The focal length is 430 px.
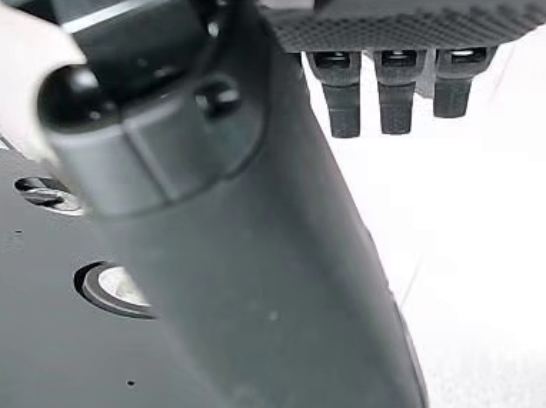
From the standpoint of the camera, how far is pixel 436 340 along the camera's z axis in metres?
0.56

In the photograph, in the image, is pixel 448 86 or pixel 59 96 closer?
pixel 59 96

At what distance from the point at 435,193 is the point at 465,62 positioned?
50.1 centimetres

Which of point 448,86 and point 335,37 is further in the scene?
point 448,86

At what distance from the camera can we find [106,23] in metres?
0.06

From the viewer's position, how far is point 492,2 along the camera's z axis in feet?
0.19

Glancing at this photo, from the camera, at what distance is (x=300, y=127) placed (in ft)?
0.22

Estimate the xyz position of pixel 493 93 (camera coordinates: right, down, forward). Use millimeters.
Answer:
(294, -149, 535)

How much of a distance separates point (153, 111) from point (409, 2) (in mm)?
39

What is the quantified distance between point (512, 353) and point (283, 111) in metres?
0.56

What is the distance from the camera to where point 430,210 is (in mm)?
579

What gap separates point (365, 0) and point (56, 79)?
45 mm

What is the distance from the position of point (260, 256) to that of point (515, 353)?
552 mm

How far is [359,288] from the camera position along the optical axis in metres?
0.08

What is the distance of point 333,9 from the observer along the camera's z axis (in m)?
0.07

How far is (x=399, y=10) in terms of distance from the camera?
0.209ft

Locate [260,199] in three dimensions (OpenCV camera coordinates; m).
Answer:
(-0.002, -0.001, 0.064)

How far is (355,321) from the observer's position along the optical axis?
0.08 m

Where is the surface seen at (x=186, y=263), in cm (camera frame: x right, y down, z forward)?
(-1.2, 0.8, 6.7)

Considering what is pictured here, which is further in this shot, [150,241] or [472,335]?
[472,335]

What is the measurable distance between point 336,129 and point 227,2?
124 millimetres

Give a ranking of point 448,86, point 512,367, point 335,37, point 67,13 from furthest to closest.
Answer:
point 512,367, point 448,86, point 335,37, point 67,13

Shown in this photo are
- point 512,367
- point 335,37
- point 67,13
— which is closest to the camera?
point 67,13
